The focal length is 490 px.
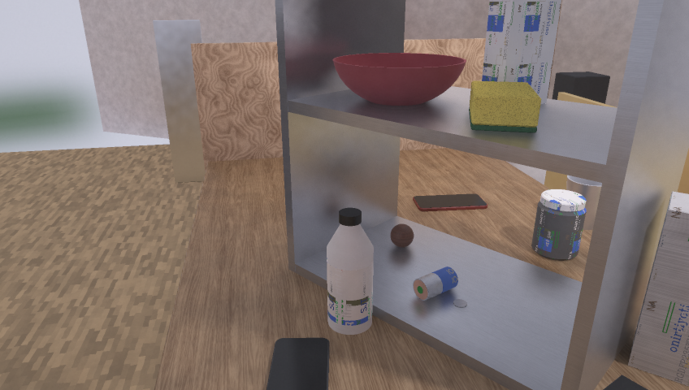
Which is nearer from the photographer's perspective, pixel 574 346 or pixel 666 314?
pixel 574 346

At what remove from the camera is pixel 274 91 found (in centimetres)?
135.9

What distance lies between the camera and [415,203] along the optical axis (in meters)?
1.09

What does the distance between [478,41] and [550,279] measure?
2.827ft

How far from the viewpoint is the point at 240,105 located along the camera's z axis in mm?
1356

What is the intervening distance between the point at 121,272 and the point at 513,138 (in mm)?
2567

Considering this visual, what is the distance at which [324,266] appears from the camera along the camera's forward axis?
0.81m

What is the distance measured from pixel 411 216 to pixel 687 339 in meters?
0.55

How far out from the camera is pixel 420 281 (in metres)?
0.71

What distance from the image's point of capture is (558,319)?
0.68 meters

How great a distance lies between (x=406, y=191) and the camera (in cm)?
117.5

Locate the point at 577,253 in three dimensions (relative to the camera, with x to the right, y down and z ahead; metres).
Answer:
(0.408, 0.103, 0.864)

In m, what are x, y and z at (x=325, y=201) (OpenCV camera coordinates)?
(-0.032, 0.010, 0.834)

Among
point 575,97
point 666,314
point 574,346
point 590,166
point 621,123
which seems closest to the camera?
point 621,123

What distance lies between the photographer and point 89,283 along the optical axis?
2.54m

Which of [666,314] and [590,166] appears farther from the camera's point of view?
[666,314]

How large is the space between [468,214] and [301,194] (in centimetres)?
42.5

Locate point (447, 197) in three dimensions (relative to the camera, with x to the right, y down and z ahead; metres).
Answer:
(0.233, 0.005, 1.118)

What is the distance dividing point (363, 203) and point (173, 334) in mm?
399

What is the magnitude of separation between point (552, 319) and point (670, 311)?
14.5 centimetres

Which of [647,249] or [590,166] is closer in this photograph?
[590,166]

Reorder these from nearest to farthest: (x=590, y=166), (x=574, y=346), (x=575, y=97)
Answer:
(x=590, y=166)
(x=574, y=346)
(x=575, y=97)

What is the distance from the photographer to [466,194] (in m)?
1.13
